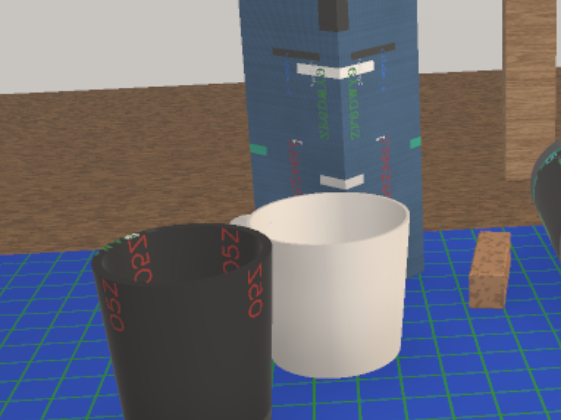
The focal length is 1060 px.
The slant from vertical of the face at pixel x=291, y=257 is 5 degrees.
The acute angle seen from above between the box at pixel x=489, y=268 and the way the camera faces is 16 degrees.
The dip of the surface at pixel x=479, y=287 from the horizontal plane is 90 degrees.
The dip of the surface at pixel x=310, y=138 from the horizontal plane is 90 degrees.
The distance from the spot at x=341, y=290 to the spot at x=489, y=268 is 0.113 metres.
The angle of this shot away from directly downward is 72 degrees.
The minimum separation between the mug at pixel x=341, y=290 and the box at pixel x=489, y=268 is 0.045 metres.
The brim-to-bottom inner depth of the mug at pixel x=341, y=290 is 0.059 metres.
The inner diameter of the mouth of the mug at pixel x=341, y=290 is 0.072 metres.
